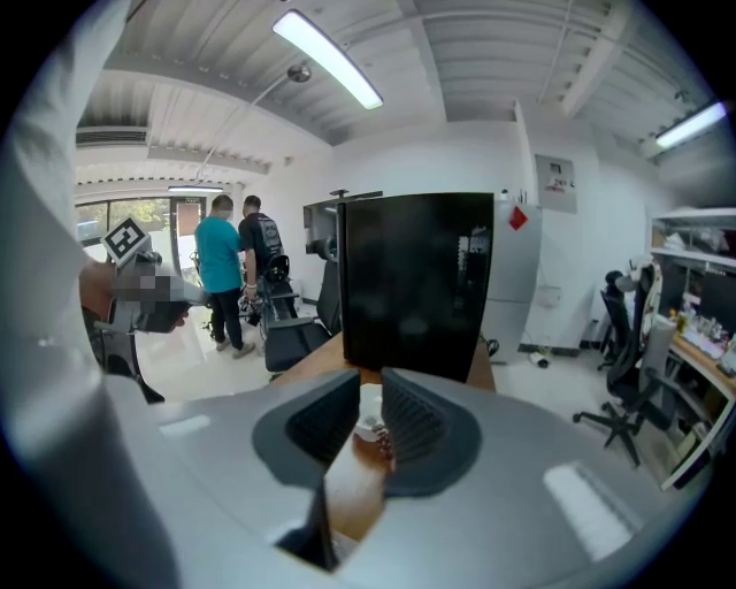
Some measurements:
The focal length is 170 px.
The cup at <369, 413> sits 27.3 centimetres from the camera.
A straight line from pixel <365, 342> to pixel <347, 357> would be 9.5 centimetres long.
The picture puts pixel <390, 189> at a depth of 194.7 centimetres.
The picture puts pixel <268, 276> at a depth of 137.8 centimetres.
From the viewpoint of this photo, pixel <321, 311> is 127.3 centimetres away.
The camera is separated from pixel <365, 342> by 47.9 centimetres.
